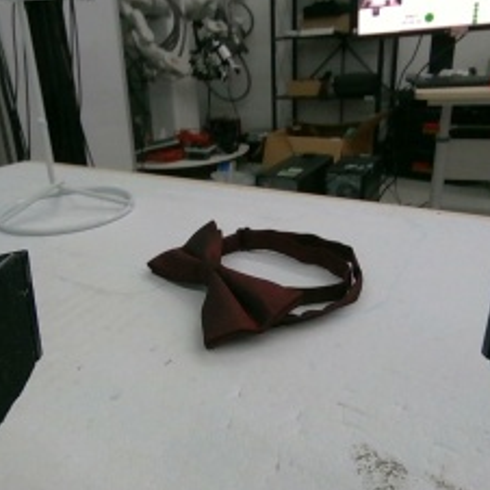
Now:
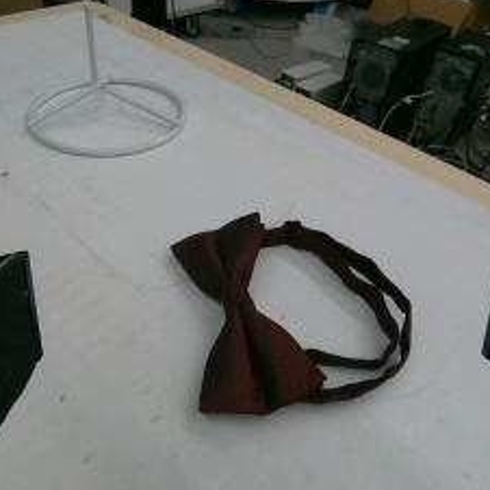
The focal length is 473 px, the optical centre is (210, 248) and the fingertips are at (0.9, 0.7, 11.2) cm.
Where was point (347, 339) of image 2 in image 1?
[313, 281]
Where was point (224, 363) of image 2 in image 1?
[216, 306]
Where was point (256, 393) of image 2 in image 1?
[249, 318]
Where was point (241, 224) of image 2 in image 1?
[202, 233]
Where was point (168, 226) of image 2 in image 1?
[140, 258]
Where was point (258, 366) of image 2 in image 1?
[245, 304]
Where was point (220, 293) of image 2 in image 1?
[198, 276]
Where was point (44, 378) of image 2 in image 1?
[58, 358]
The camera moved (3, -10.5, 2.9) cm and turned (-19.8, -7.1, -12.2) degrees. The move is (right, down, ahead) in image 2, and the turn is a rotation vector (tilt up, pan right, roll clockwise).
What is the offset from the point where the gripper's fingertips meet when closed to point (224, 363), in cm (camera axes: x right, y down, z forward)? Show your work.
Same point in image 1: (216, 306)
Lens distortion: small
Corrected for the turn = (216, 306) rotated by (19.8, 7.1, 12.2) degrees = (281, 148)
Shift in y = 148 − 363 = -215 px
Pixels from centre = 148 − 248 = -100 px
Depth = (focal length × move down − pixels from centre × move ahead) / shift = (473 × (-10.5) − (-100) × 2.9) / (-215) = (-4966.5 − (-290)) / (-215) = -4676.5 / (-215) = 21.8 cm
Right of the camera = (x − centre x) × depth / focal length = (224 − 210) × 21.8 / 473 = 0.6 cm
Down from the camera = (y − centre y) × depth / focal length = (363 − 248) × 21.8 / 473 = 5.3 cm
From the fingertips = (right, down, depth) − fingertips = (0.6, 5.3, 21.8) − (0.9, 0.7, 11.2) = (-0.3, 4.6, 10.6) cm
Would closing now pinch that exact spot? no
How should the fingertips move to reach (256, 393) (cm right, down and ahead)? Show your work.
Same point in image 1: (249, 318)
Lens distortion: small
Corrected for the turn = (249, 318) rotated by (19.8, 7.1, 12.2) degrees = (311, 167)
Shift in y = 167 − 393 = -226 px
Pixels from centre = 167 − 248 = -81 px
Depth = (focal length × move down − pixels from centre × move ahead) / shift = (473 × (-10.5) − (-81) × 2.9) / (-226) = (-4966.5 − (-234.9)) / (-226) = -4731.6 / (-226) = 20.9 cm
Right of the camera = (x − centre x) × depth / focal length = (256 − 210) × 20.9 / 473 = 2.0 cm
Down from the camera = (y − centre y) × depth / focal length = (393 − 248) × 20.9 / 473 = 6.4 cm
From the fingertips = (right, down, depth) − fingertips = (2.0, 6.4, 20.9) − (0.9, 0.7, 11.2) = (1.1, 5.7, 9.7) cm
Would closing now pinch that exact spot? no
